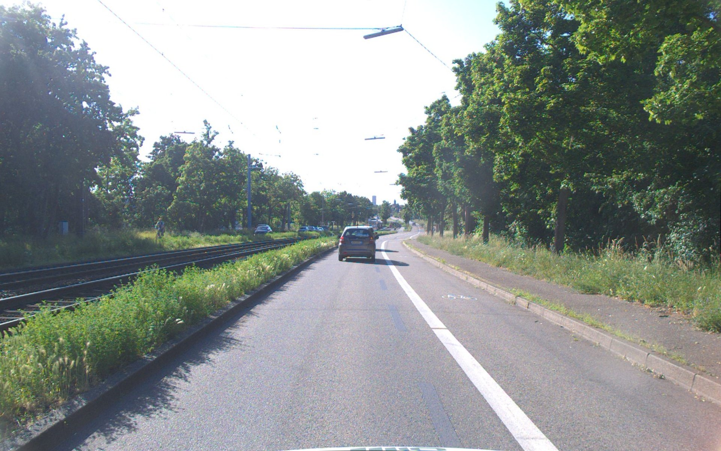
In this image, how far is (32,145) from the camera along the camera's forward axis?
36795 millimetres

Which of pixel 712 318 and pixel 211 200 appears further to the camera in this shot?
pixel 211 200

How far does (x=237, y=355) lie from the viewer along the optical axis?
23.4ft

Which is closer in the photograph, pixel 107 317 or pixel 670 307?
pixel 107 317

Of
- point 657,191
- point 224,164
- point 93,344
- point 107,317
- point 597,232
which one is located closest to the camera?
point 93,344

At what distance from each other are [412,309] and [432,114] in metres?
35.5

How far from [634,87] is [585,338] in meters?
10.9

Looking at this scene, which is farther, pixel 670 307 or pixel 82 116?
pixel 82 116

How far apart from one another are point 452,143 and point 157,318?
25079mm

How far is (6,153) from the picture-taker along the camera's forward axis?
2825 cm

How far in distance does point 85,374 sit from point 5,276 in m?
12.3

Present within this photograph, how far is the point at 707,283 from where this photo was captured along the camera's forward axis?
11.1m

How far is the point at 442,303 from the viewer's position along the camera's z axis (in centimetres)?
1224

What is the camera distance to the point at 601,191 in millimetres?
26532

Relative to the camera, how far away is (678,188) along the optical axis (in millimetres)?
20666

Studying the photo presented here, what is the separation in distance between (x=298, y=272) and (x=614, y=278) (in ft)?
33.0

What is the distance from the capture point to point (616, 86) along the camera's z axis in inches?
684

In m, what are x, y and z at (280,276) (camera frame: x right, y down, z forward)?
(-2.33, 1.40, 16.48)

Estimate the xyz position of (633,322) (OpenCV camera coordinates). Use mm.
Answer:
(4064, 1452, 9223)

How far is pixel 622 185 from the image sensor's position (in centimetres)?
2364

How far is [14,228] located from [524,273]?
40.9m

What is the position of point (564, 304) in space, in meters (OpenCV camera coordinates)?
(3.51, 1.40, 10.76)

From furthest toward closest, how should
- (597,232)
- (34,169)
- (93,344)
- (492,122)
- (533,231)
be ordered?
1. (533,231)
2. (34,169)
3. (597,232)
4. (492,122)
5. (93,344)
